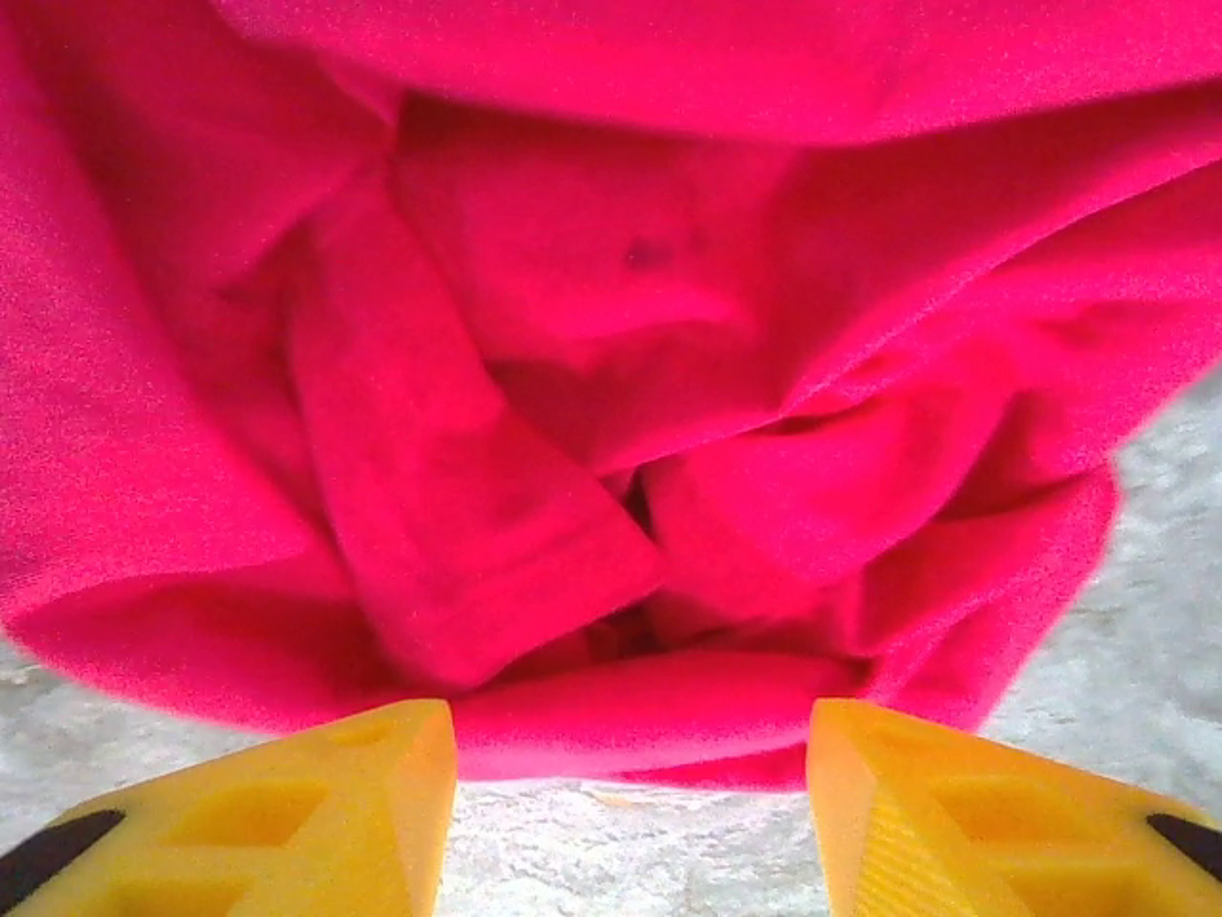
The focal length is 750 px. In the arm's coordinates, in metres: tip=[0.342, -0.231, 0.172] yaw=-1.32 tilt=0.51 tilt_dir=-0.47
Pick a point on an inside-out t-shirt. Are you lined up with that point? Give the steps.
Inside-out t-shirt: at (573, 383)
Going straight down, the gripper lands at: (502, 588)
Offset right in the image ≈ 0.021 m
Offset up in the image ≈ 0.047 m
Image right, in the arm's axes = (cos(yaw), sin(yaw)) = (cos(-1.32), sin(-1.32)) = (0.248, -0.969)
Image up, in the arm's axes = (-sin(yaw), cos(yaw)) = (0.969, 0.248)
Move = offset right × image right + offset up × image up = 0.021 × (0.248, -0.969) + 0.047 × (0.969, 0.248) = (0.051, -0.009) m
New position = tip + move = (0.342, -0.231) + (0.051, -0.009) = (0.393, -0.240) m
Length of the move = √(0.051² + (-0.009)²) = 0.052 m
Lined up (within 0.02 m)? 0.052 ≥ 0.02, so no
